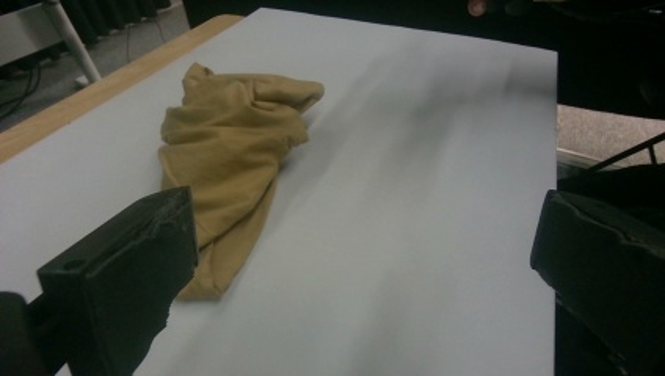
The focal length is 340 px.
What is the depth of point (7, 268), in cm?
25.4
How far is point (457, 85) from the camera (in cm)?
42.6
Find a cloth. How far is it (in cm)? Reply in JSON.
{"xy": [228, 165], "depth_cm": 26.8}
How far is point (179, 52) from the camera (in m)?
0.559
